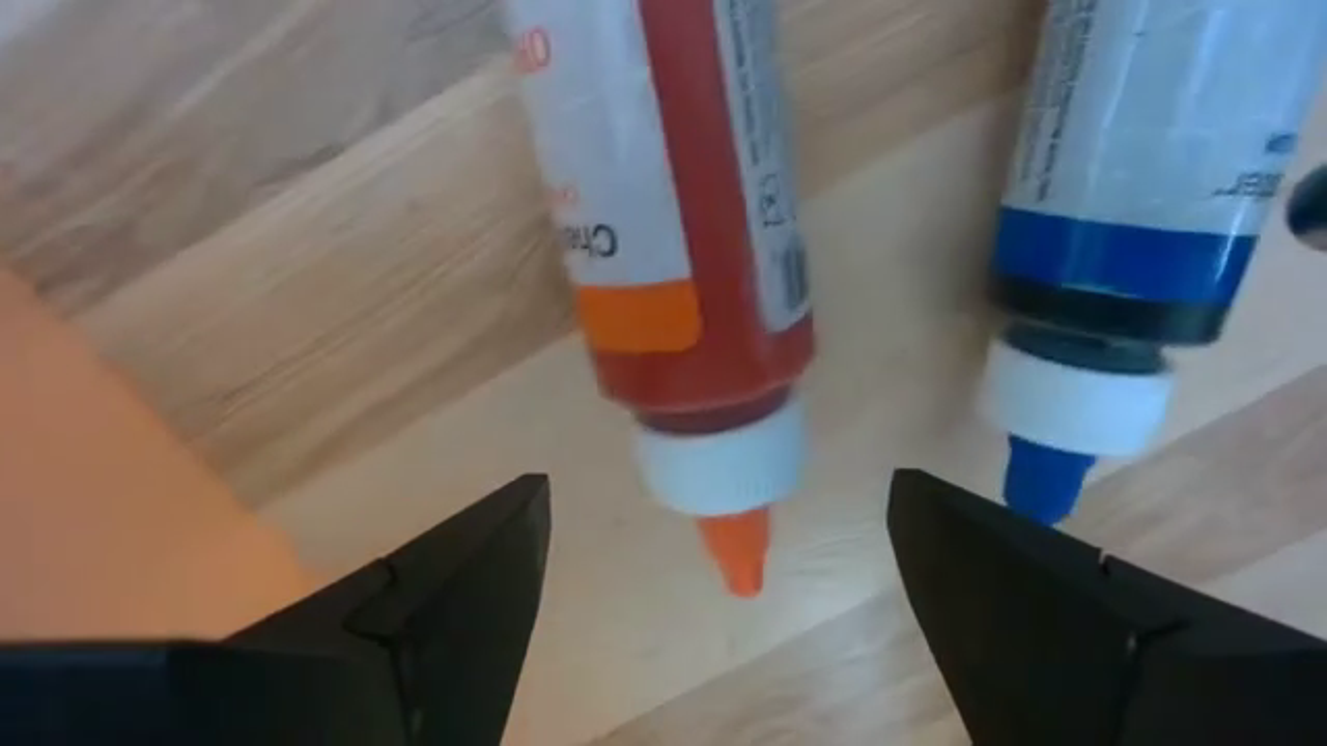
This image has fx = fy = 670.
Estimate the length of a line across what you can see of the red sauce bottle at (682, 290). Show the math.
True size ~ 3.2 cm
Edge pixels: (575, 305), (807, 274)
Apparent size = sqrt((807 - 575)**2 + (305 - 274)**2) = 234 px
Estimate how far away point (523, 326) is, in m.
0.12
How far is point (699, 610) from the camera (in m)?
0.14
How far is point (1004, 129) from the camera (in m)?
0.11
